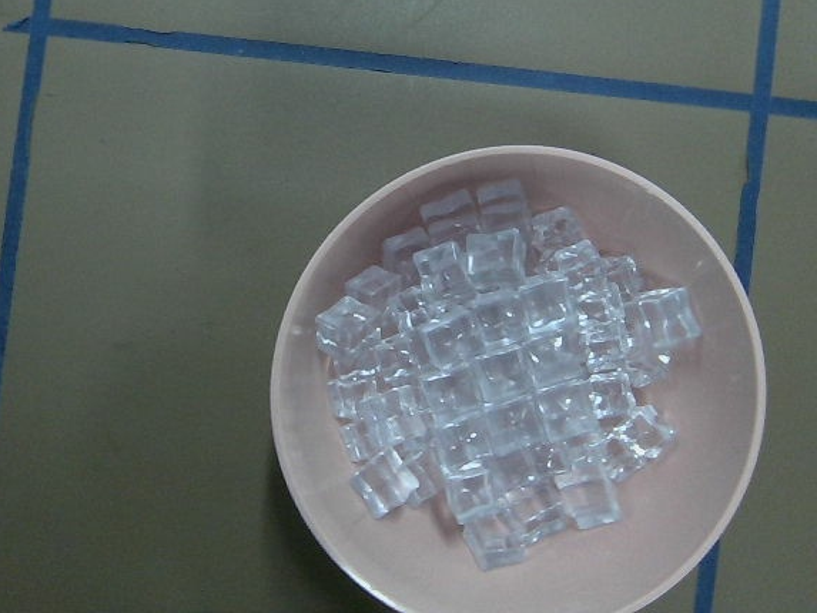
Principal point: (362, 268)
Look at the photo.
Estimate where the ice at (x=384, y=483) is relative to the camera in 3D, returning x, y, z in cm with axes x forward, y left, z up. [31.9, -1.0, -10.4]
